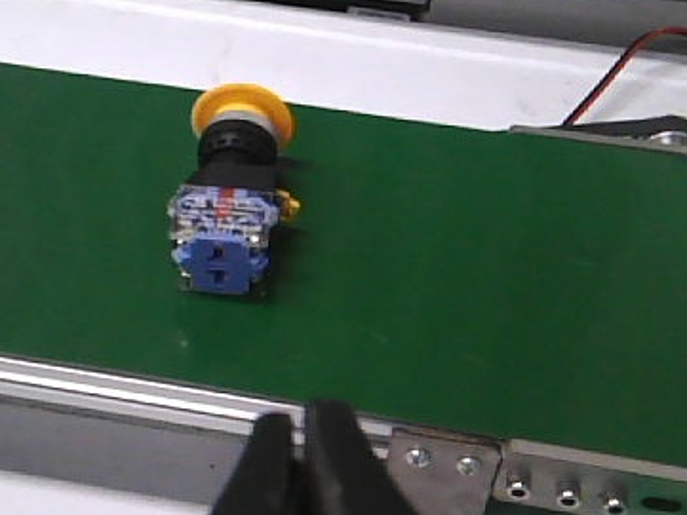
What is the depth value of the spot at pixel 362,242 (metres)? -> 0.341 m from the camera.
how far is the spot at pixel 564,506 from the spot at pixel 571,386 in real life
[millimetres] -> roughly 37 mm
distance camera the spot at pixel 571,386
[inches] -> 11.9 in, roughly.
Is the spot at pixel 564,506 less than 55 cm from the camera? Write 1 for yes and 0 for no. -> 1
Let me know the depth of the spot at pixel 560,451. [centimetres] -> Its depth is about 28.6 cm.
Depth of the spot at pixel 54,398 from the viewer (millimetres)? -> The camera is 300 mm from the spot at pixel 54,398.
